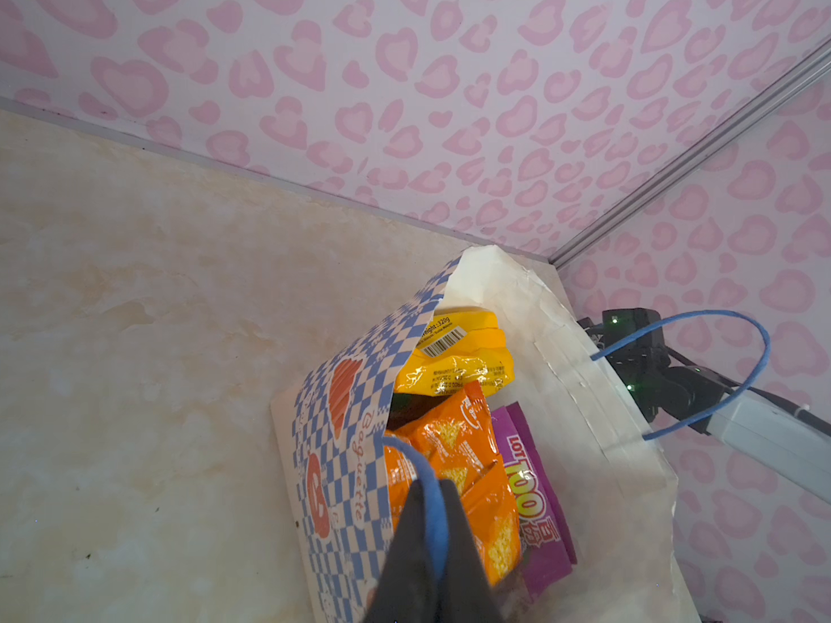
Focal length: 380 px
Ignoring sideways offset, the yellow packet near 460,352 is ahead of the fingertips along the gripper's pointing direction by 0.21 meters.
Looking down the gripper's axis, the fingertips are behind the checkered paper bag near 615,482 by 0.14 meters.
I need to move sideways to line up with the checkered paper bag near 615,482, and the move is 0.15 meters right.
The off-center distance of the yellow packet near 460,352 from the gripper centerline is 0.03 meters right.
